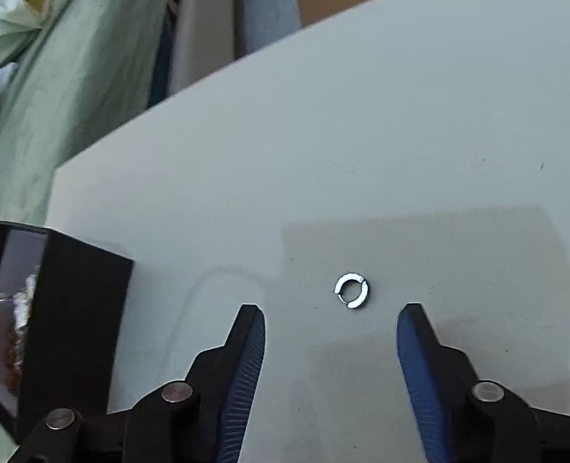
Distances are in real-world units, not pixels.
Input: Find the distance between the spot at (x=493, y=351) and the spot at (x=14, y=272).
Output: 28.7 centimetres.
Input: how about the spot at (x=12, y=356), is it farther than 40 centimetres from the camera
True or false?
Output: False.
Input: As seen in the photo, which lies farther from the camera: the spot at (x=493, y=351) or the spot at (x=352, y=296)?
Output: The spot at (x=352, y=296).
